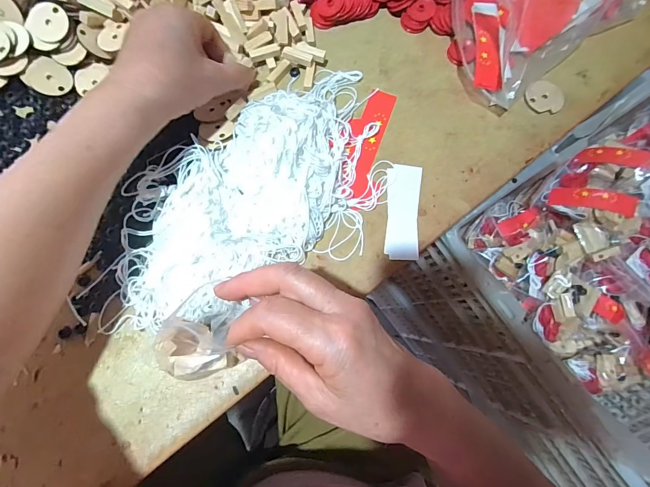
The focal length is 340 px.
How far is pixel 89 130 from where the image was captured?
0.217 m

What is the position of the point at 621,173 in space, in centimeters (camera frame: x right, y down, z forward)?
(36.5, -8.7, 42.1)

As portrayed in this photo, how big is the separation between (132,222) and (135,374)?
0.128m

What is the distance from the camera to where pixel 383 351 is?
0.193m

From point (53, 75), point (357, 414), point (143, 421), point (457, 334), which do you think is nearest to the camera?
point (357, 414)

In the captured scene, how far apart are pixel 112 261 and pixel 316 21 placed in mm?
315

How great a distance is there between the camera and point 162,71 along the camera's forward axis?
0.245m

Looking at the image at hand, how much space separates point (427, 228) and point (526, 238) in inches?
8.98

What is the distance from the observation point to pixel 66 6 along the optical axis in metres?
0.321

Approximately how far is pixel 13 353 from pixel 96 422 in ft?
0.342

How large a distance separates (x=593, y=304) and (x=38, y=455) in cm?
60.1

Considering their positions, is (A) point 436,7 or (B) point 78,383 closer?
(B) point 78,383

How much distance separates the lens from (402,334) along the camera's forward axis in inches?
39.22

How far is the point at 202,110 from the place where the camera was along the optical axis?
0.327 m

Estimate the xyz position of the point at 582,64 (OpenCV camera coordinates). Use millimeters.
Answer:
(272, -189, 362)

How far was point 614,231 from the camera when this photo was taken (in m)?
0.403

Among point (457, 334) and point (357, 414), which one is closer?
point (357, 414)

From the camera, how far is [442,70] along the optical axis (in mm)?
359

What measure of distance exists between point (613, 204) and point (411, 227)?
0.271 metres

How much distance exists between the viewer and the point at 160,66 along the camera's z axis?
245mm

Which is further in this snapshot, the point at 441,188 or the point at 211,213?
the point at 441,188

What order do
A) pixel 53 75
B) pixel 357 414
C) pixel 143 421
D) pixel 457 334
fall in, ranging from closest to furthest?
1. pixel 357 414
2. pixel 143 421
3. pixel 53 75
4. pixel 457 334

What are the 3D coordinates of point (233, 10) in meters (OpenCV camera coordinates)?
(-0.089, -0.227, 0.333)
